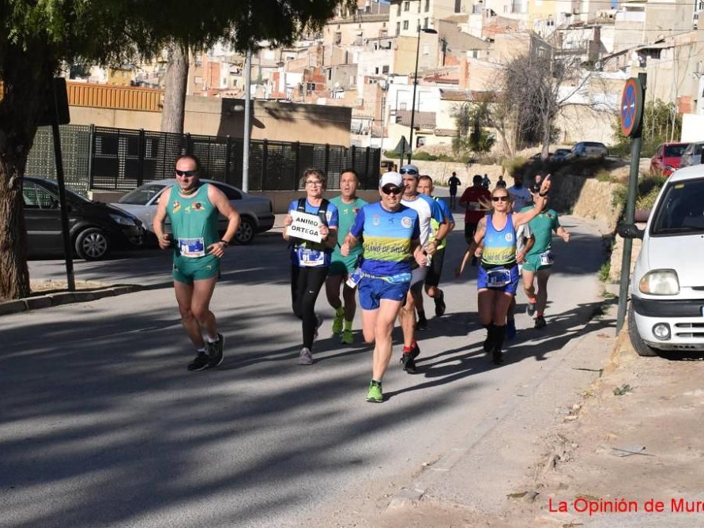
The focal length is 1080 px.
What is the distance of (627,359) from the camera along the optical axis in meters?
9.99

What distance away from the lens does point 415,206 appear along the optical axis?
10.7 meters

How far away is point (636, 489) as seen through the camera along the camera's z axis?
593 centimetres

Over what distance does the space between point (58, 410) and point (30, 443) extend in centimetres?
96

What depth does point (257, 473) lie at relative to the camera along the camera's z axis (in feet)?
21.7

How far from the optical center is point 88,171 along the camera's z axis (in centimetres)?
2840

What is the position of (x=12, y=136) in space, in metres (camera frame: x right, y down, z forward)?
(-4.23, -1.59, 13.40)

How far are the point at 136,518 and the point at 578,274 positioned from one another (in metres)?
16.0

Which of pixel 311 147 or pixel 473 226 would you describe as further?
pixel 311 147

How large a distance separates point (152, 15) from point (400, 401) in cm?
646

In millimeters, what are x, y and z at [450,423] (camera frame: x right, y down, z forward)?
(757, 1220, 8274)

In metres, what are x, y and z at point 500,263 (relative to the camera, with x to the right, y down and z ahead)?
(1.47, 0.00, 10.68)

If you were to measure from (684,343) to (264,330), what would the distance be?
4.95 m

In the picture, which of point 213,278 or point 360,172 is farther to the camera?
point 360,172

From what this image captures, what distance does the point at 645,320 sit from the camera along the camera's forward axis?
30.9ft

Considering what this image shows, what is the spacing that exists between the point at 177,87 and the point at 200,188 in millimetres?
23829

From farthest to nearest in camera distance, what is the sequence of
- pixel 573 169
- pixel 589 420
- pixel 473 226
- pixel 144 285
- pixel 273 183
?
pixel 573 169
pixel 273 183
pixel 473 226
pixel 144 285
pixel 589 420

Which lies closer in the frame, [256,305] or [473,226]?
[256,305]

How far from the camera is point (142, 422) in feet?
25.7

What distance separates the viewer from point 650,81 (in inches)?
2850

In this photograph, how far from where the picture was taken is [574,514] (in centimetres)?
555

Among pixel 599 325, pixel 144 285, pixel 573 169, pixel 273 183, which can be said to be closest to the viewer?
pixel 599 325

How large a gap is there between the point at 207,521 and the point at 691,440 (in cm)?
320
